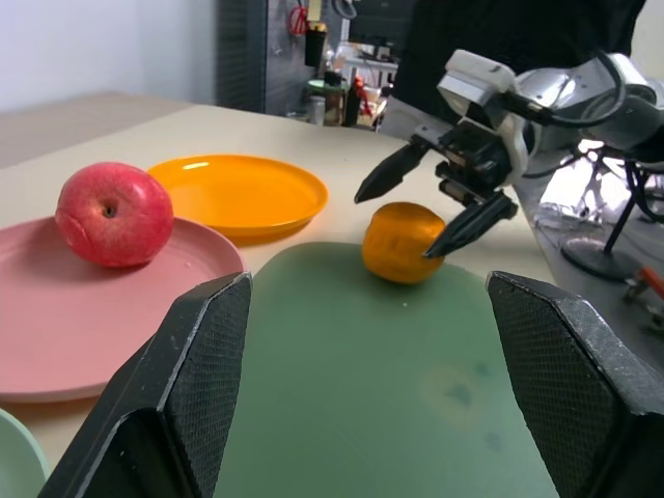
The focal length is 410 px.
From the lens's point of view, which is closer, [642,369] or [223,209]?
[642,369]

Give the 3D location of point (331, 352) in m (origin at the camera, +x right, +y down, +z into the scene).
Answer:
(-0.001, 0.065, 0.265)

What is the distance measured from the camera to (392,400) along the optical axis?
235 mm

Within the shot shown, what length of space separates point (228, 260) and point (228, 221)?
0.311 ft

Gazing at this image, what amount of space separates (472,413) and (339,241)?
0.209m

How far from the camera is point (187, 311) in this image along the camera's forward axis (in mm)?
74

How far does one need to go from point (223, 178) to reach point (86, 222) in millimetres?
236

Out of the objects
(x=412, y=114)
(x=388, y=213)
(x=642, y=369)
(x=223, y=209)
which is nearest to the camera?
(x=642, y=369)

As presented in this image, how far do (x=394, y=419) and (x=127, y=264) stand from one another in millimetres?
216

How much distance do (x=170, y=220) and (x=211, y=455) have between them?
27.5 cm

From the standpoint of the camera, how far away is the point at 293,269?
34.3 centimetres

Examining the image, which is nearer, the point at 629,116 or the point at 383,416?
the point at 383,416

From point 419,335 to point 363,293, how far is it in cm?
5.8

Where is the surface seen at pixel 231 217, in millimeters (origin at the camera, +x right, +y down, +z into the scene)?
(-101, -35, 414)

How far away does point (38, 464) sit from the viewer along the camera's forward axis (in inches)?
6.32

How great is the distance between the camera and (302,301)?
306mm

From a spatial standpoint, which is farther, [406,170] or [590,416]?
[406,170]

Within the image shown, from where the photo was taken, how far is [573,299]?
75mm

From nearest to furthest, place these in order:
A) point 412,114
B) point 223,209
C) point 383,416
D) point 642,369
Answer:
point 642,369, point 383,416, point 223,209, point 412,114

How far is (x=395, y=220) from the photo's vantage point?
1.036ft

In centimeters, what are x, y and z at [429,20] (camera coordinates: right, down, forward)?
(19.1, -45.8, 80.0)

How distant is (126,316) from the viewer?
0.267 m

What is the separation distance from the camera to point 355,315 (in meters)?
0.299
